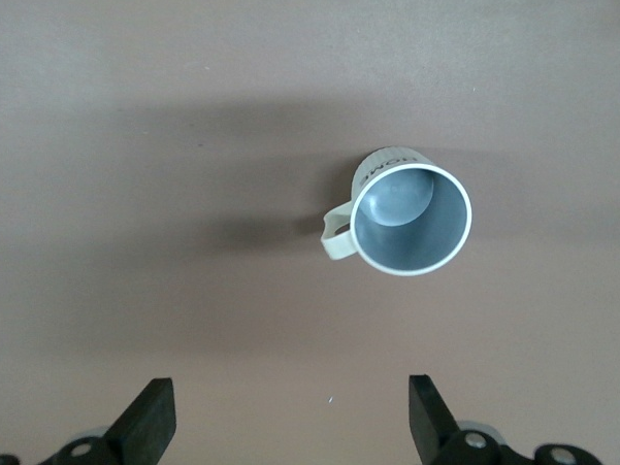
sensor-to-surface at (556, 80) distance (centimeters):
32.8
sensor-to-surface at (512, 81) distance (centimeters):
33.1
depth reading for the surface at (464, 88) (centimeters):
33.6
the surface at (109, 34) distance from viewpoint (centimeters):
34.3
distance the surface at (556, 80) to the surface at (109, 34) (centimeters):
38.0
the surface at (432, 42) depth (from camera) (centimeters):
32.6
